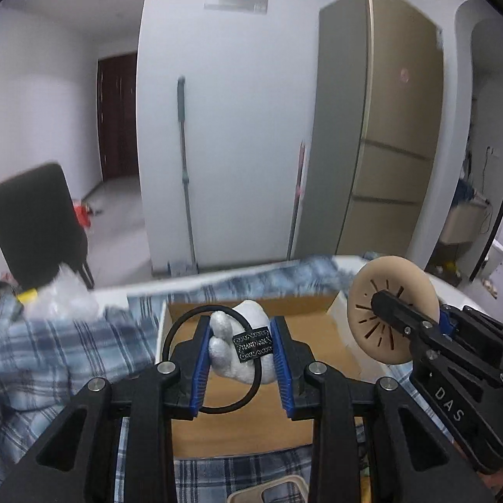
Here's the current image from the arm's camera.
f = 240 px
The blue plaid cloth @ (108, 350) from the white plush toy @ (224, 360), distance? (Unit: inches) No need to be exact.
8 inches
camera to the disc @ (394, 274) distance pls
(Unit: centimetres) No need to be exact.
14 centimetres
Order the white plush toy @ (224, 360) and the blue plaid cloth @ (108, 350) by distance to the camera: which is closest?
the white plush toy
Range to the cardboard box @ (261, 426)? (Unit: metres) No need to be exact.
0.20 metres
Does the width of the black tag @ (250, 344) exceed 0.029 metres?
no
